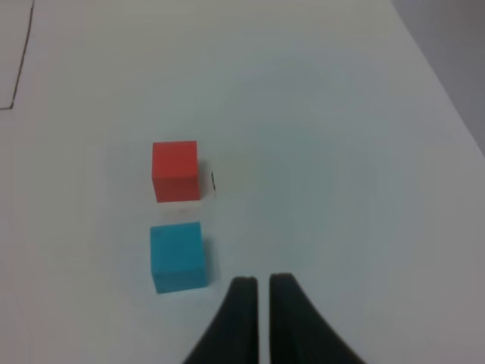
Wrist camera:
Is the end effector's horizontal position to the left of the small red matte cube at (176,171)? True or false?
False

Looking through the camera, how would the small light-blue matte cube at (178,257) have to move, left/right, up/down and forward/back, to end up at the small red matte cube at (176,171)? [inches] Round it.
0 inches left, 3 inches up and 2 inches forward

